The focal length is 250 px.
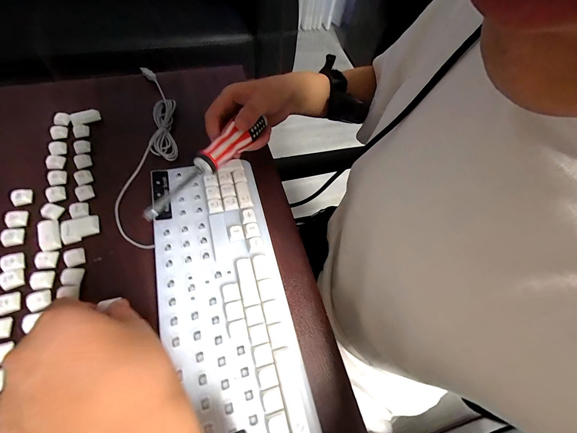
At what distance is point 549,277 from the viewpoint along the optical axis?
0.13m

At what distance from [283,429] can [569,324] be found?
21.7cm

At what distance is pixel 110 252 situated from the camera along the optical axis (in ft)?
0.95

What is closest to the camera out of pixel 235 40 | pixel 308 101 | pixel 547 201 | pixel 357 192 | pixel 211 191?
pixel 547 201

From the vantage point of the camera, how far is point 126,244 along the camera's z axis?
29.3 cm

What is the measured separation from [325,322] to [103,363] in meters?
0.21

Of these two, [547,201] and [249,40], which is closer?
[547,201]

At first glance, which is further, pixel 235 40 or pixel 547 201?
pixel 235 40

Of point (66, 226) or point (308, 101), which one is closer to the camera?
point (66, 226)

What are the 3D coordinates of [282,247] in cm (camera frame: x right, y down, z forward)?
(-0.8, 3.8, 31.4)

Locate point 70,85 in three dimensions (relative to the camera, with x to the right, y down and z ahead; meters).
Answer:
(-0.348, -0.210, 0.405)

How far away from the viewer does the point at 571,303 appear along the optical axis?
12.1 cm

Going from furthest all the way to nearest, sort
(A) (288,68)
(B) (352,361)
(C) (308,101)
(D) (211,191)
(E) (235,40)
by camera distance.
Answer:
(A) (288,68) > (E) (235,40) > (B) (352,361) > (C) (308,101) > (D) (211,191)

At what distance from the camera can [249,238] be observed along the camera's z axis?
298 mm

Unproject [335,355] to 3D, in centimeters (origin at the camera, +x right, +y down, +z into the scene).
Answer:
(5.1, 15.1, 27.5)

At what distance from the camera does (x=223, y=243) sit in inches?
11.61

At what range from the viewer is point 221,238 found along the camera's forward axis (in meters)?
0.30

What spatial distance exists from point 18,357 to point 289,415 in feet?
0.65

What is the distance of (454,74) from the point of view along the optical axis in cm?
19.2

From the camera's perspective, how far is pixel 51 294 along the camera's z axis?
26.1 cm

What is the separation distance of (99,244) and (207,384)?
0.20 meters

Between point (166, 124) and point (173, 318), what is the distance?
268 mm

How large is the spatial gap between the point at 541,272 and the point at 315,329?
20.5cm
